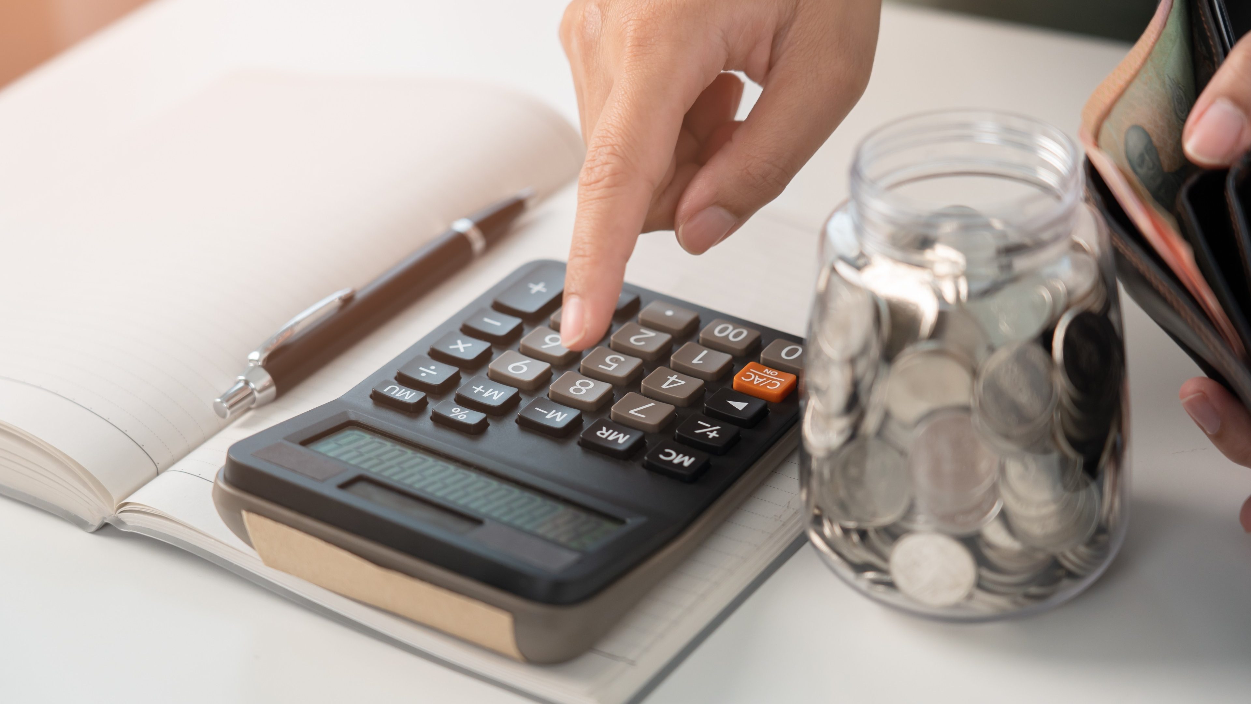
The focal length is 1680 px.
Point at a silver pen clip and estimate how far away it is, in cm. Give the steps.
Position in the image: (258, 357)
Edges: (220, 416), (343, 288)
Size in the image = √((343 - 220)² + (416 - 288)²) = 178 px
Actual size ≈ 5.1 cm
Distance = focal length × actual size / size in the image = 1680 × 5.1 / 178 = 48.1 cm
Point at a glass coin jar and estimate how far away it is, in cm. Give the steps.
Position in the image: (966, 375)
Edges: (966, 111), (966, 619)
Size in the image = 619 - 111 = 508 px
Actual size ≈ 11.0 cm
Distance = focal length × actual size / size in the image = 1680 × 11.0 / 508 = 36.4 cm
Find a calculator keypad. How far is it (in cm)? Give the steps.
Position in the image: (601, 380)
Edges: (379, 384), (788, 391)
Size in the image = √((788 - 379)² + (391 - 384)²) = 409 px
Actual size ≈ 11.0 cm
Distance = focal length × actual size / size in the image = 1680 × 11.0 / 409 = 45.2 cm
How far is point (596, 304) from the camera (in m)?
0.438
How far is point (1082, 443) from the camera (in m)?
0.368
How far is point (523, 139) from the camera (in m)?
0.616
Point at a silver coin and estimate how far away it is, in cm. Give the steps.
Position in the image: (954, 474)
Edges: (938, 412), (969, 533)
Size in the image = √((969 - 938)² + (533 - 412)²) = 125 px
Actual size ≈ 2.7 cm
Distance = focal length × actual size / size in the image = 1680 × 2.7 / 125 = 36.3 cm
